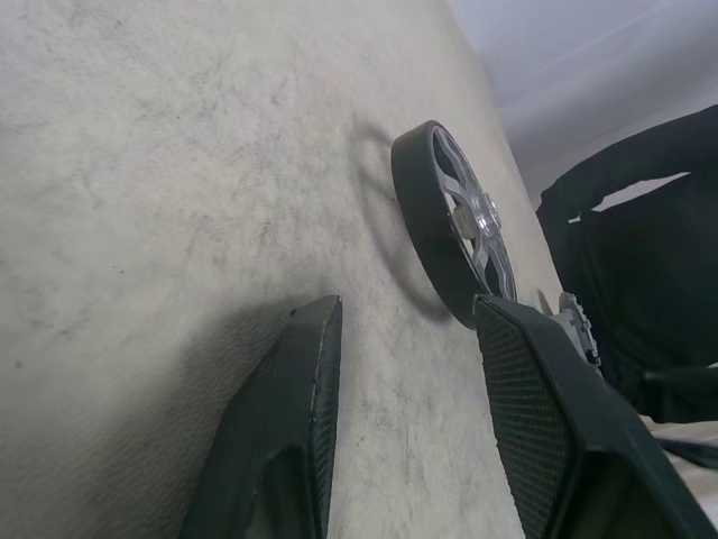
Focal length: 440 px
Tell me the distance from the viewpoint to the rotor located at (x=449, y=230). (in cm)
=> 14.9 cm
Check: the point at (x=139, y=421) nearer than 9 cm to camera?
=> yes
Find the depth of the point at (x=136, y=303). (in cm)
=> 6.9 cm
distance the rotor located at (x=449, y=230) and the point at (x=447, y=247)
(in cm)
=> 0.6 cm
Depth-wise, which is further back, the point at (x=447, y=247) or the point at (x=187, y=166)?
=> the point at (x=447, y=247)
